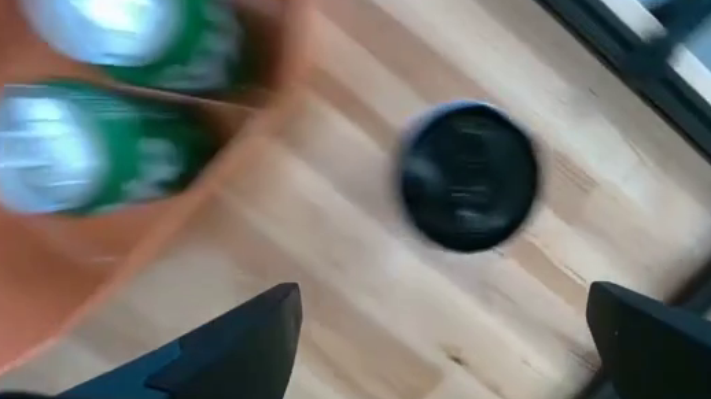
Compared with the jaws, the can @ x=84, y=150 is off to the left.
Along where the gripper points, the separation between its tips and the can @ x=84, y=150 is 4 in.
